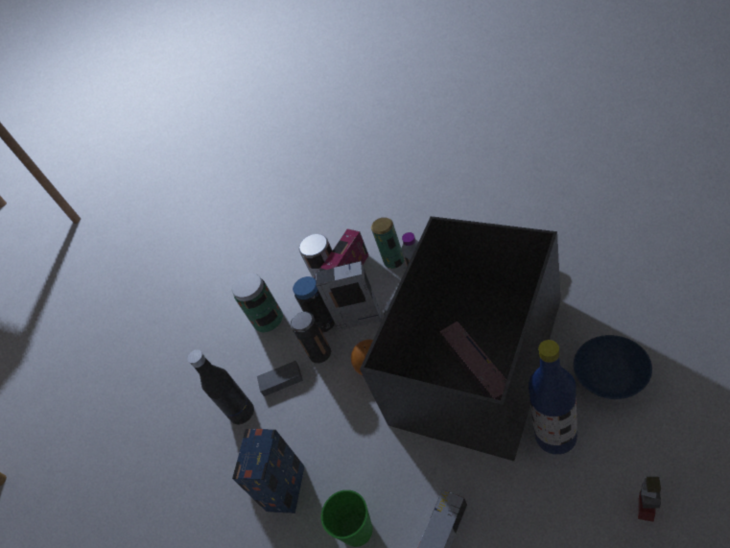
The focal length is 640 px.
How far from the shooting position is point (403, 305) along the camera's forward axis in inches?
49.97

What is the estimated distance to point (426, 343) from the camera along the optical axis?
140.8 centimetres

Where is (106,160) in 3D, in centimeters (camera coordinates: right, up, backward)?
(-89.3, 39.2, -222.5)

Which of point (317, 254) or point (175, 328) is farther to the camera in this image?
point (175, 328)

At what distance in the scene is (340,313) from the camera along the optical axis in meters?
1.45

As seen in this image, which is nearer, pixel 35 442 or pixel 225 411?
pixel 225 411

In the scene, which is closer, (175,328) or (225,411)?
(225,411)

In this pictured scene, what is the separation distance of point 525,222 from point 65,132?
5.883 feet

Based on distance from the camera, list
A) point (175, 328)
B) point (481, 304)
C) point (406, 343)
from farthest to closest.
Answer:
1. point (175, 328)
2. point (481, 304)
3. point (406, 343)

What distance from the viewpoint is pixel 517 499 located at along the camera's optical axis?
1.15 meters

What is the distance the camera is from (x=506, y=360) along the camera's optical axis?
4.367 ft

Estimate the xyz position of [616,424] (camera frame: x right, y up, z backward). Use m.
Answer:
(0.464, -0.278, -1.191)

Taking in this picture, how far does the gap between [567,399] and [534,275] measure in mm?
369

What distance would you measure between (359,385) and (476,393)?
0.826 feet

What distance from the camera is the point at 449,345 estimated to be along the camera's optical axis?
135.5 centimetres

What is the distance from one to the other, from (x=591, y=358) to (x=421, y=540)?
48.3 cm

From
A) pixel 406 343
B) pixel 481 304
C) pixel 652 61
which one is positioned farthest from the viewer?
pixel 652 61

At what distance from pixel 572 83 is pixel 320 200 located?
0.79 meters

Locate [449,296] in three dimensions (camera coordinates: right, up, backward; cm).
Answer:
(19.3, -5.0, -147.3)

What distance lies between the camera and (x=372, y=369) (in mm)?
1183

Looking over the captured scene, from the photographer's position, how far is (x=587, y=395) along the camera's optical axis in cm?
124.1

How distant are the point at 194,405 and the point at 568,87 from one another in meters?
1.33

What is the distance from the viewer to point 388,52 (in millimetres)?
2203
